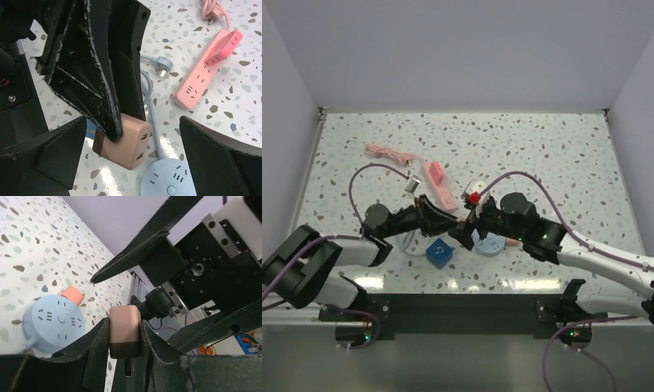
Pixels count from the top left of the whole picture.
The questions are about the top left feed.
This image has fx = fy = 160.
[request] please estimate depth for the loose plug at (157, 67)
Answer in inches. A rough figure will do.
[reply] 14 inches
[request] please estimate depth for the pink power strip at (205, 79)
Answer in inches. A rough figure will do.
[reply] 13 inches
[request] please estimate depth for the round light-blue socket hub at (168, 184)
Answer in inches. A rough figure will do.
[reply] 10 inches
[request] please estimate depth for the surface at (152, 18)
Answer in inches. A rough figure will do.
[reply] 17 inches
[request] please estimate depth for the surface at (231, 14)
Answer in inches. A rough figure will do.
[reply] 16 inches
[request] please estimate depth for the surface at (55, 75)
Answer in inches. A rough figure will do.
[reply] 5 inches
